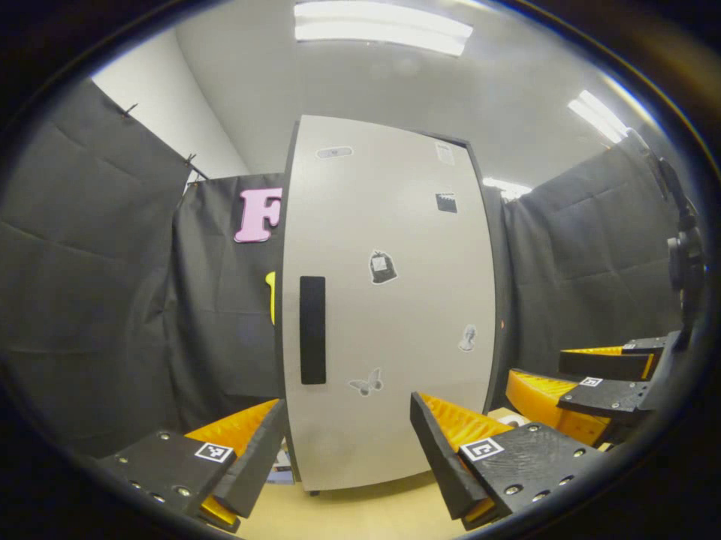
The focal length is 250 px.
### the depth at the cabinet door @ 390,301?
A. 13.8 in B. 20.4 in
A

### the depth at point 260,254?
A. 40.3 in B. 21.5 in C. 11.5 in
A

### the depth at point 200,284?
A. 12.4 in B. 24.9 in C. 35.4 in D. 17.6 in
C

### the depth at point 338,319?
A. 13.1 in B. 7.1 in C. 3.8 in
A

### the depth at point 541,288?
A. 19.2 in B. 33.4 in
B

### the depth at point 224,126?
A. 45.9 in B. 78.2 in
B

